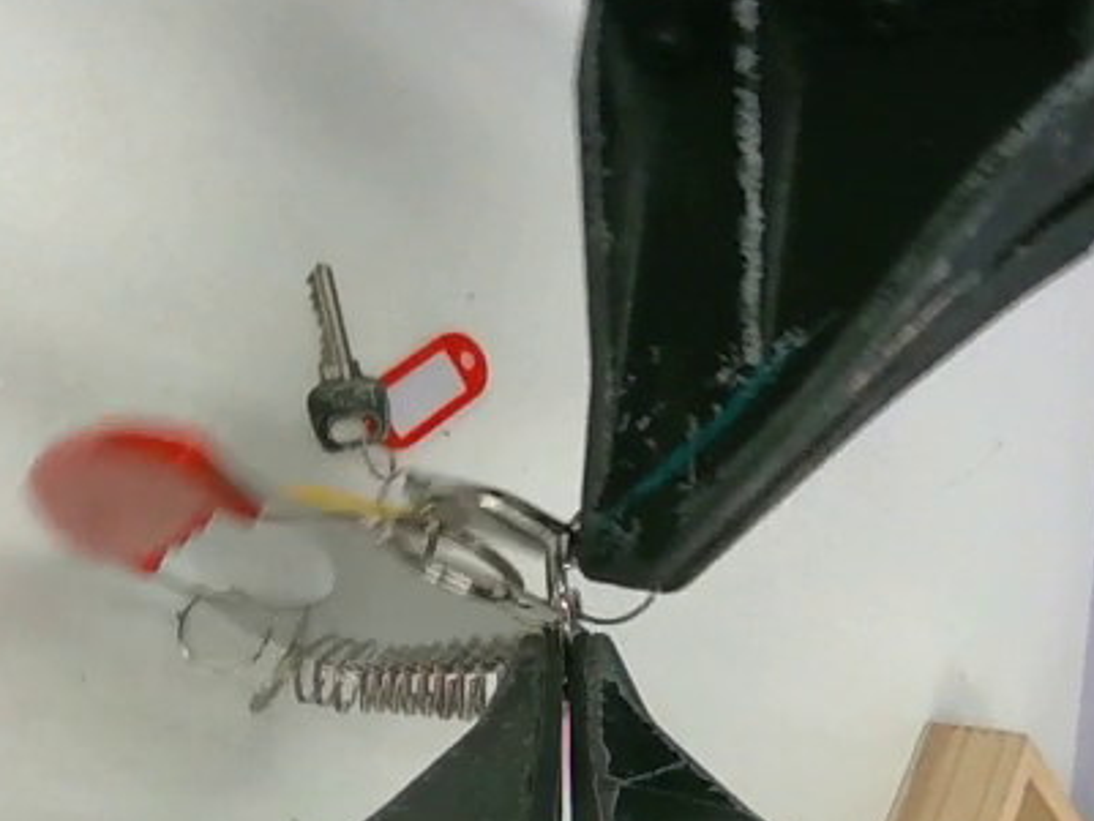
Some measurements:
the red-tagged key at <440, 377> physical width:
0.022 m
